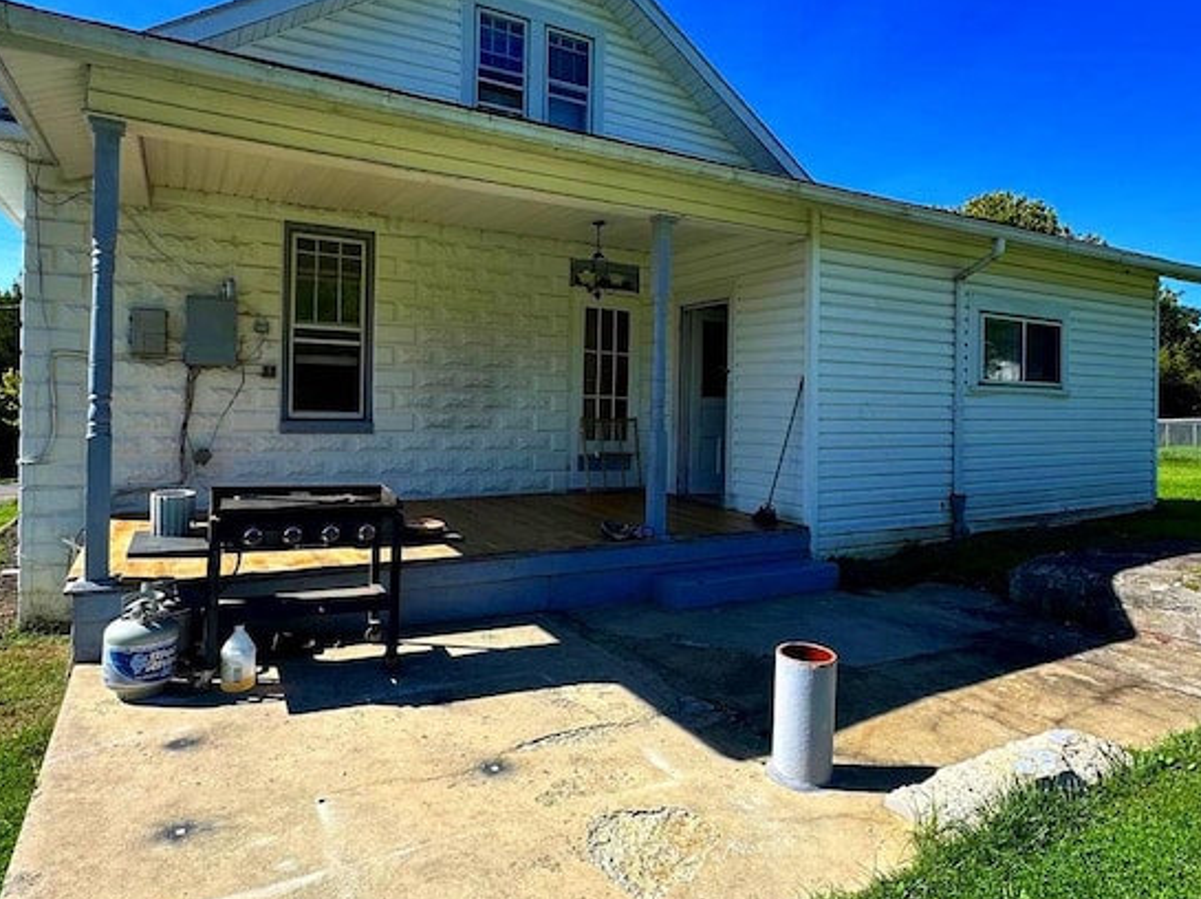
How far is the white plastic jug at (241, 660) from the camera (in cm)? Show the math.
Endpoints: (239, 625), (239, 694)
Actual size ≈ 40.5 cm
Size in the image = 694 - 625 = 69 px
Focal length ≈ 790 px
Distance from the camera = focal length × actual size / size in the image = 790 × 40.5 / 69 = 463.7 cm
